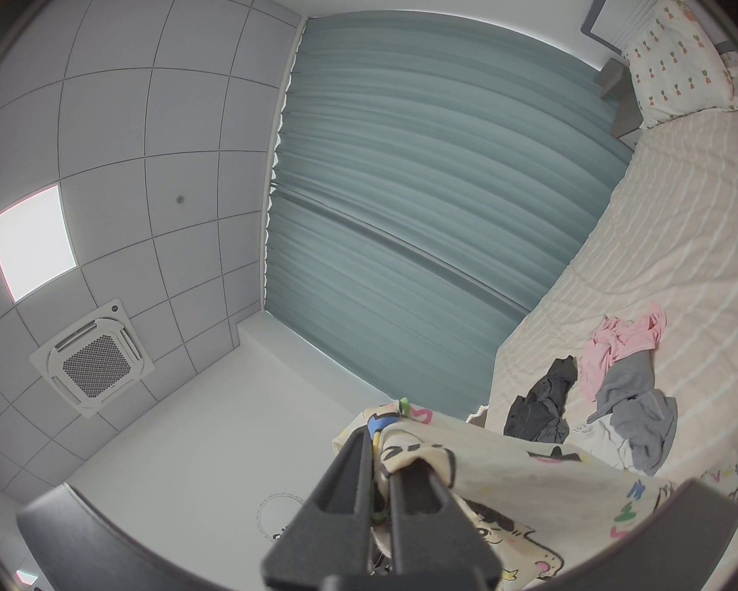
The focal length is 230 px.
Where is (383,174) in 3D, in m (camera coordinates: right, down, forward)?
(0.099, -0.872, 1.523)

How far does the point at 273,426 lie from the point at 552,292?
9.085 feet

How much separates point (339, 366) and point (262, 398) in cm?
100.8

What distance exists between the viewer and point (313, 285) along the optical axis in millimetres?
2317

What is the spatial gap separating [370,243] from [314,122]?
114.1 cm

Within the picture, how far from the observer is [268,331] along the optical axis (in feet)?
8.95

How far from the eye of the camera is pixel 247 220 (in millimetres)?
2092

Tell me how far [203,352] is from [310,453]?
1.71m

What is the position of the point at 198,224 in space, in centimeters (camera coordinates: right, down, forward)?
(-147.1, -62.6, 163.5)

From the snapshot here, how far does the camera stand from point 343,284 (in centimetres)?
209.9

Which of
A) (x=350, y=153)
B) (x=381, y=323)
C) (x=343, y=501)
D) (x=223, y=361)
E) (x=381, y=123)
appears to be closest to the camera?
(x=343, y=501)

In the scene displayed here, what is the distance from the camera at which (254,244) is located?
2343 millimetres

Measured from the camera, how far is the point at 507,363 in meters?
1.17

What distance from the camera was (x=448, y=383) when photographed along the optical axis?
1956 millimetres

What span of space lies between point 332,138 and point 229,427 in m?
2.94

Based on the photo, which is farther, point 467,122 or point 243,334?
point 243,334

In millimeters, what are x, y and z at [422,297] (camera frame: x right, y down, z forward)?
(425, 15, 1755)

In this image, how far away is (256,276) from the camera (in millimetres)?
2622

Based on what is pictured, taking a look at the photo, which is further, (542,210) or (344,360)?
(344,360)

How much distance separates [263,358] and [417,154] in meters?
2.70

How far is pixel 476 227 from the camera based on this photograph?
1.36 m

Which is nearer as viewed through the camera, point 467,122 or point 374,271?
point 467,122

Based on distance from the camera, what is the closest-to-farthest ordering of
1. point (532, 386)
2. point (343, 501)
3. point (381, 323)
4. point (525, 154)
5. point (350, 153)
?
point (343, 501) < point (532, 386) < point (525, 154) < point (350, 153) < point (381, 323)
